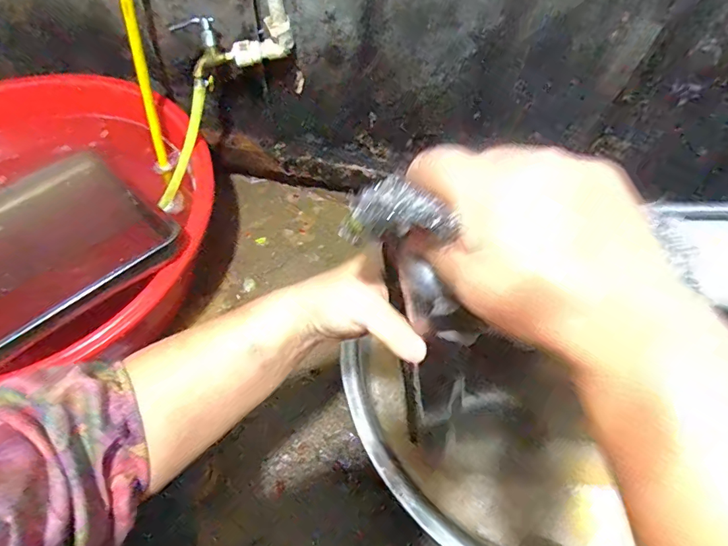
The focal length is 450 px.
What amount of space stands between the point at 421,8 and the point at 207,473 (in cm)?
85.1

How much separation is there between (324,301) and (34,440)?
0.20 m

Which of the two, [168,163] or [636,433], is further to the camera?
[168,163]

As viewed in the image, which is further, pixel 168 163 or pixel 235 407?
pixel 168 163

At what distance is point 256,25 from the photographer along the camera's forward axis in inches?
30.10

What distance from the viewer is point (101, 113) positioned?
991 millimetres

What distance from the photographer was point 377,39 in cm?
77.9

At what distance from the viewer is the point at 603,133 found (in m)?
0.83

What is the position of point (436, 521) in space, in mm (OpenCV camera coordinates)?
(98, 342, 632)

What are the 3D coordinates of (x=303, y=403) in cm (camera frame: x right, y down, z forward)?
(-11.8, 24.8, 85.4)

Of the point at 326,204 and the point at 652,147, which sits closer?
the point at 652,147

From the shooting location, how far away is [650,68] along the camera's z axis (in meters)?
0.73

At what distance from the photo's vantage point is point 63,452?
25.7 centimetres

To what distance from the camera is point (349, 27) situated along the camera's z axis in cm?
76.2

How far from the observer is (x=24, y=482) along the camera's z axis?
238 millimetres

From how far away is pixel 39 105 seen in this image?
0.86 m

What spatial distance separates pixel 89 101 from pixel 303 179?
49.0cm

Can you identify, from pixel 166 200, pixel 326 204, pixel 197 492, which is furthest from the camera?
pixel 326 204

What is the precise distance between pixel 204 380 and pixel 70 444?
87mm

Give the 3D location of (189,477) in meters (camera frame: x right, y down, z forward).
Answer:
(-0.304, 0.356, 0.765)

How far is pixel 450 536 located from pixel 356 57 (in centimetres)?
77.7

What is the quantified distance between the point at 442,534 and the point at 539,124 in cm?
66.8

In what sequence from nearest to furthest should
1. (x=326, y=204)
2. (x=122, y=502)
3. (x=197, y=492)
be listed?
(x=122, y=502) < (x=197, y=492) < (x=326, y=204)
